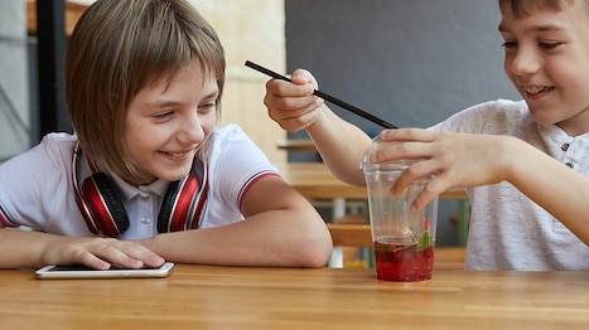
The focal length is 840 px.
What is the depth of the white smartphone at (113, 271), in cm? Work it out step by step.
Opposite edges: (34, 273), (172, 270)
Physical size parallel to the image plane: about 19.1 cm
Size in pixels = sqrt((172 - 34)^2 + (273 - 270)^2) = 138 px
Distance from the camera = focal length * physical size / size in pixels = 840 * 19.1 / 138 = 116.3 cm
